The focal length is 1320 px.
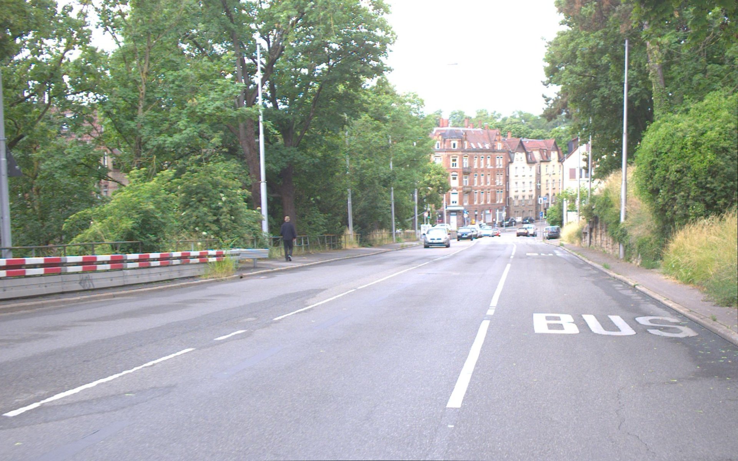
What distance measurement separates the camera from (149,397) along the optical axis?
11.0m

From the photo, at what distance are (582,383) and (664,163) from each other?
29.2 m

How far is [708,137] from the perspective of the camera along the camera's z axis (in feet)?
131

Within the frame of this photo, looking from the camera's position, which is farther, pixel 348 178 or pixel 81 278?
pixel 348 178

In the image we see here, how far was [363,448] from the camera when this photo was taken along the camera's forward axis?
8.79 metres

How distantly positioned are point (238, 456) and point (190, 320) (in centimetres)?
1192

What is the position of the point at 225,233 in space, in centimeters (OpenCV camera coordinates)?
(-507, 29, 4735)

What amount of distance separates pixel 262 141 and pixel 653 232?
65.0 feet

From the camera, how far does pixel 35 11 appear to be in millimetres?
27817

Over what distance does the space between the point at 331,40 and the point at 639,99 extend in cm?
1997

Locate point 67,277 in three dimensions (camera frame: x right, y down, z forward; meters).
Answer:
(-5.79, 0.99, 25.47)

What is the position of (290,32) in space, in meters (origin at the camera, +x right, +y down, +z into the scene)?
(-3.83, -9.64, 66.07)

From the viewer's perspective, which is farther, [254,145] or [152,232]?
[254,145]

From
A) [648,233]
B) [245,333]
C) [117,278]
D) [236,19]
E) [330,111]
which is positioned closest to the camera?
[245,333]

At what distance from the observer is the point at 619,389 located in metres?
12.3

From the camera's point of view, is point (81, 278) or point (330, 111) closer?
point (81, 278)

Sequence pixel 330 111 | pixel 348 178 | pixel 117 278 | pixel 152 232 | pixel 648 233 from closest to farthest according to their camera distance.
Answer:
pixel 117 278 < pixel 152 232 < pixel 648 233 < pixel 330 111 < pixel 348 178

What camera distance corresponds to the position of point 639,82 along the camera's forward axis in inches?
2729

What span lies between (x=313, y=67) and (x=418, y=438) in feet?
183

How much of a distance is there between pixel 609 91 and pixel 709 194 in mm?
31681

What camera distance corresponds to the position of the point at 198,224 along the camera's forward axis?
154 ft

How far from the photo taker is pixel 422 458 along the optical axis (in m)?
8.60

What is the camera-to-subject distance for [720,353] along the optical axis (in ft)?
52.4
